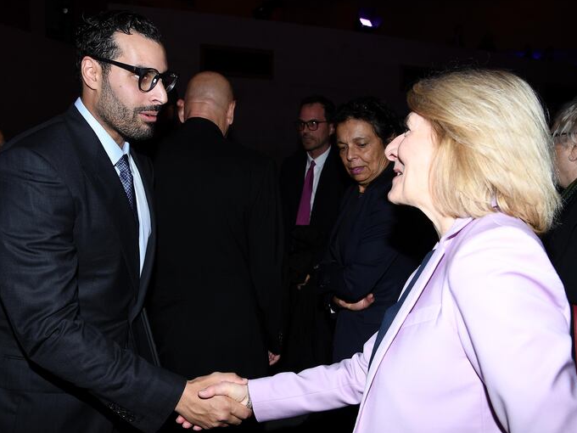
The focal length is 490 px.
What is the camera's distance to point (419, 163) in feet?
4.02

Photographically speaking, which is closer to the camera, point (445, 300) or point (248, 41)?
point (445, 300)

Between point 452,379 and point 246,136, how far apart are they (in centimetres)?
675

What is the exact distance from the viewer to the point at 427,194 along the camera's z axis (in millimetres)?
1226

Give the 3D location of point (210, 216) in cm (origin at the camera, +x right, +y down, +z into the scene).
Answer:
(-37, 0, 230)

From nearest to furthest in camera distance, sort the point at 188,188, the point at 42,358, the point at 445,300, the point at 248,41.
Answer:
the point at 445,300 → the point at 42,358 → the point at 188,188 → the point at 248,41

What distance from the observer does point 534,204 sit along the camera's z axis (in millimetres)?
1074

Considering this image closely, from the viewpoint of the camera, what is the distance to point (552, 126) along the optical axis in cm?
218

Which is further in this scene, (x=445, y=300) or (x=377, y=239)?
(x=377, y=239)

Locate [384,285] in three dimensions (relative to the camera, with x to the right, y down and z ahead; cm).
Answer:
(46, 33, 234)

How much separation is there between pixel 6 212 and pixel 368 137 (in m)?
1.81

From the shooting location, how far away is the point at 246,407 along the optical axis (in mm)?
1707

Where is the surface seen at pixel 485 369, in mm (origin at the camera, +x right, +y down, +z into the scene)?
(368, 285, 899)

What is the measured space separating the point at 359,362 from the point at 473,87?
884 mm

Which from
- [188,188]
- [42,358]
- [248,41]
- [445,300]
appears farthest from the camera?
[248,41]

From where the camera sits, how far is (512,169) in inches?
41.9

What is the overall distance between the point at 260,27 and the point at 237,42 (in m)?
0.48

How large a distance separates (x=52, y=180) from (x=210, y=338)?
1.19 m

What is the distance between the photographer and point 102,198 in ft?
4.89

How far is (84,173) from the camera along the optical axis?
4.82 feet

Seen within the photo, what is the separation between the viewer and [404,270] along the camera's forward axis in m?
2.35

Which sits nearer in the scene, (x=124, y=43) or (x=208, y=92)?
(x=124, y=43)

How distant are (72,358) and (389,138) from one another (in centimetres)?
191
